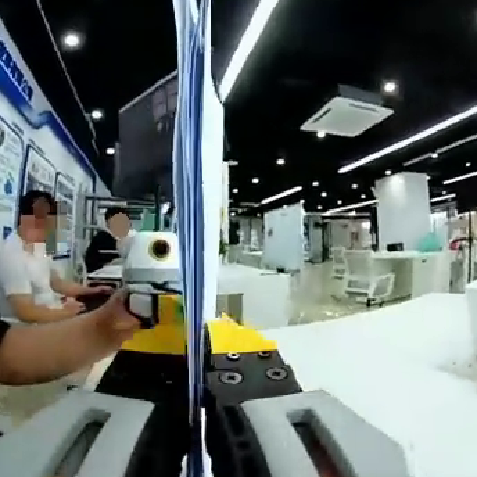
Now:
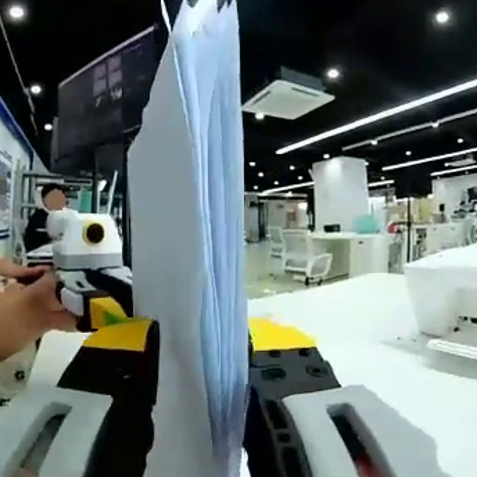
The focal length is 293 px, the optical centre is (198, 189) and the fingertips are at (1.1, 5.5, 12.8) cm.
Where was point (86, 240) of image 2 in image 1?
[152, 255]
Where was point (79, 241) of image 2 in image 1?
[146, 256]
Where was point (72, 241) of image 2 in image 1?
[139, 255]
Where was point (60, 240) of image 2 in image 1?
[127, 254]
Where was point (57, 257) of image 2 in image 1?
[124, 270]
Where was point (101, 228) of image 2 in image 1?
[167, 243]
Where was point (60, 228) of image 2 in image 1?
[128, 243]
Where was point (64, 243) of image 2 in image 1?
[131, 256]
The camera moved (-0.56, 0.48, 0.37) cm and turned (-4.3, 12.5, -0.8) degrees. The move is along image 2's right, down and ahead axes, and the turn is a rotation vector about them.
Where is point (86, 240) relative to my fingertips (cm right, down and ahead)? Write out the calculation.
Match in image 1: (152, 255)
Lens distortion: small
With the camera's turn undone = (152, 255) rotated by (4.3, -12.5, 0.8) degrees = (83, 234)
Disparity in y = 234 - 240 = -6 px, too small to triangulate
Depth ≈ 31.0 cm
Right of the camera ≈ -12.6 cm
Down from the camera ≈ 5.8 cm
From the fingertips = (right, down, depth) - fingertips = (-12.6, 5.8, 31.0) - (1.1, 5.5, 12.8) = (-13.7, 0.3, 18.2) cm
Between the fingers? no
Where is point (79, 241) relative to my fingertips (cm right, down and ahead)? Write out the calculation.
Match in image 1: (146, 256)
Lens distortion: too large to triangulate
Depth ≈ 30.6 cm
Right of the camera ≈ -13.3 cm
Down from the camera ≈ 5.9 cm
From the fingertips = (right, down, depth) - fingertips = (-13.3, 5.9, 30.6) - (1.1, 5.5, 12.8) = (-14.4, 0.4, 17.8) cm
Between the fingers? no
